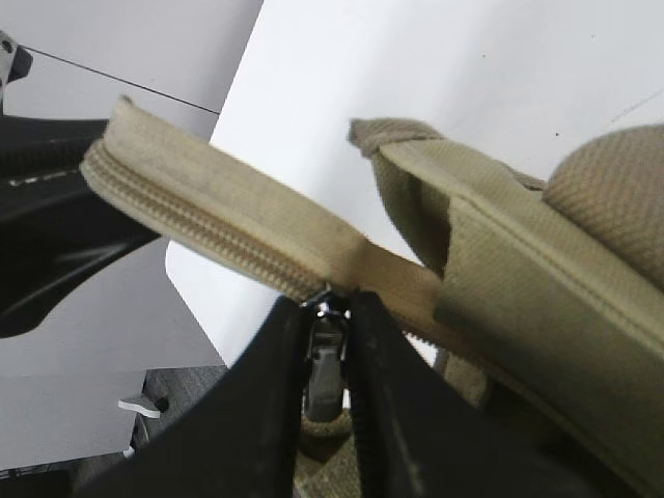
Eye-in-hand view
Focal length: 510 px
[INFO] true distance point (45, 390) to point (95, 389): 18.5 cm.
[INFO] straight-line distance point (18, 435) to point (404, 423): 227.7 cm.
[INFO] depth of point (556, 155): 32.6 cm.
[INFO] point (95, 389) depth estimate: 200.0 cm.
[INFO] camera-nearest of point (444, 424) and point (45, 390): Point (444, 424).
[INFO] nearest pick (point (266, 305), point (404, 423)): Point (404, 423).
